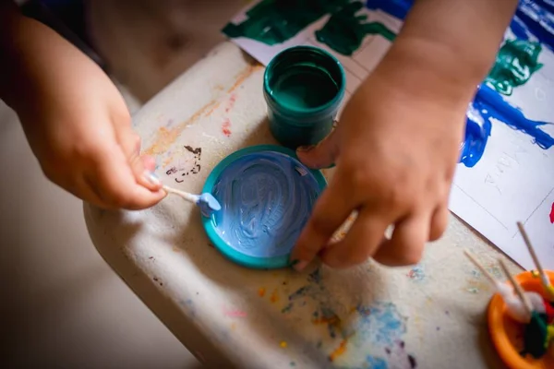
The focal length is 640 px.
does the camera sit more than 20 centimetres from the green paint jar at (303, 95)
Return a boolean. -> true
Which is further off, the white cotton swab stick at (535, 261) or pixel (250, 90)? -> pixel (250, 90)
Let me know the depth of the teal plastic lid at (260, 205). -> 32.3 centimetres
I'd like the distance from the camera to the cotton swab at (511, 297). -> 29.6 centimetres
In three-dimensional space, how far apart are the cotton swab at (511, 297) and the white cotton swab stick at (535, 261)? -> 2.0 centimetres
